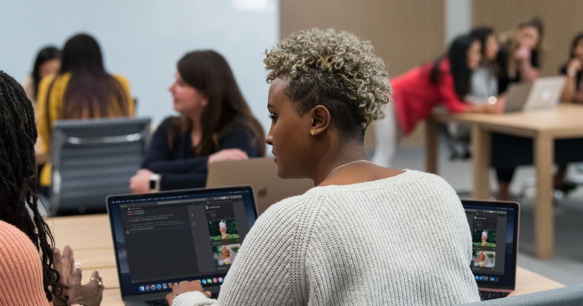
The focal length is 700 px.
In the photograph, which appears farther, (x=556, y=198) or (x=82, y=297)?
(x=556, y=198)

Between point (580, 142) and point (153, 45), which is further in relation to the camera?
point (153, 45)

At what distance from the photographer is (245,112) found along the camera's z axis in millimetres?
2852

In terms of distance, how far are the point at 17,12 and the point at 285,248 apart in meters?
5.77

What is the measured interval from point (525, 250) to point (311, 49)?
11.6 feet

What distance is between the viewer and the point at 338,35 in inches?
48.9

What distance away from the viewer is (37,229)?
1.33 meters

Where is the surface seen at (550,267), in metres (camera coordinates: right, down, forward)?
(1.48, 0.65, 3.99)

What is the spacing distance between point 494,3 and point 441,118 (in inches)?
142

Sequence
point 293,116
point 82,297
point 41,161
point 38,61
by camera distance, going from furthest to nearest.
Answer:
point 38,61, point 41,161, point 82,297, point 293,116

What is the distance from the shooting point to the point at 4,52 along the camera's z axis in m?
6.19

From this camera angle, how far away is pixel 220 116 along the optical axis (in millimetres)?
2824

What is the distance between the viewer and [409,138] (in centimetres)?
842

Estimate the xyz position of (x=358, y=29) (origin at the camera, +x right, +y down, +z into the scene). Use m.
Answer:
(0.74, -1.37, 7.74)

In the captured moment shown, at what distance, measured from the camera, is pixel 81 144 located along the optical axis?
3.56 metres

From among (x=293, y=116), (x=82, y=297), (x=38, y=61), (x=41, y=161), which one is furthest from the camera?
(x=38, y=61)

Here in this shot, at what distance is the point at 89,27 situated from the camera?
609 centimetres

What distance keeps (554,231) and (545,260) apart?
0.77 metres

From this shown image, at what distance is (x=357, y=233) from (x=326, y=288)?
0.10 m

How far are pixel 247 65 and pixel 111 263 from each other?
4297mm

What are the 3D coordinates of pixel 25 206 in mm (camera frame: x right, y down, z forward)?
(-486, 97, 1277)

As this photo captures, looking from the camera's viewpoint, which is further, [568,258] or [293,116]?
[568,258]

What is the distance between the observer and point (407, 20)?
317 inches
